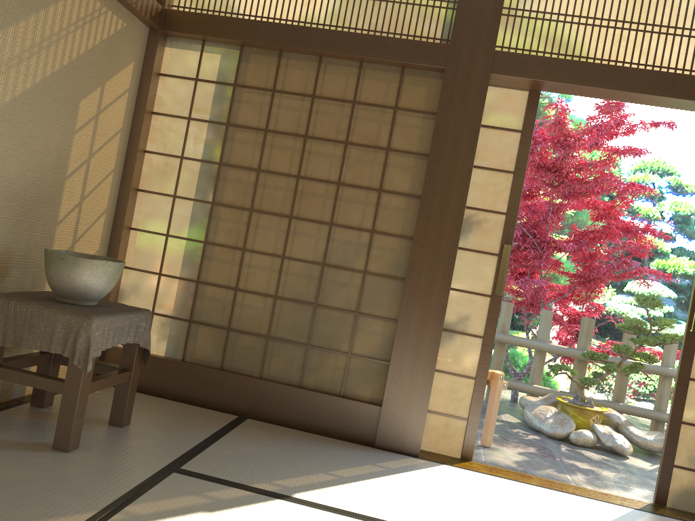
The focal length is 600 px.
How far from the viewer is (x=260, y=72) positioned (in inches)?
147

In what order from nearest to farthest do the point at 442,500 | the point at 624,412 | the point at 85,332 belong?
the point at 85,332 → the point at 442,500 → the point at 624,412

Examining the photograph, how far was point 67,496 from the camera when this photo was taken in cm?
217

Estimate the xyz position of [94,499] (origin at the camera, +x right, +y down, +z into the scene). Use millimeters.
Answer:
(-918, 866, 2179)

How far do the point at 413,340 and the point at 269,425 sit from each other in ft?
3.18

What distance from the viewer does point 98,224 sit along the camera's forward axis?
11.8ft

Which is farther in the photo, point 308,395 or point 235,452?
point 308,395

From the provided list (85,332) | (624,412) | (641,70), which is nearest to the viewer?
(85,332)

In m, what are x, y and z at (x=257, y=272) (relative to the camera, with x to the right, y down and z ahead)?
(-0.55, 0.07, 3.70)

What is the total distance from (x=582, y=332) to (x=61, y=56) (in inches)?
201

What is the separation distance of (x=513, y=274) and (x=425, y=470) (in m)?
4.70

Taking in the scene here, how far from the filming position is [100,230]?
364 cm

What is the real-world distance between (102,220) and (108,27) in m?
1.11

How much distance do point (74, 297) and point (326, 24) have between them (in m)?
2.17

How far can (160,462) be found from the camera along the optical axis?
264cm

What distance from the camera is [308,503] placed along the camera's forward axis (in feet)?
8.20

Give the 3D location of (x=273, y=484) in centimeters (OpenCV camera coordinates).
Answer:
(-32, 98, 263)

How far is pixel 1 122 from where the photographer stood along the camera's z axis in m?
2.71

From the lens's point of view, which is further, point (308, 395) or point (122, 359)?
point (308, 395)

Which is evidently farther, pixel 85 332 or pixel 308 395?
pixel 308 395

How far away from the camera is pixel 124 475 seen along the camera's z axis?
243cm

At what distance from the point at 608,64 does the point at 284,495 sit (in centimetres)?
281

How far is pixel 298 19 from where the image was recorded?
12.2 ft
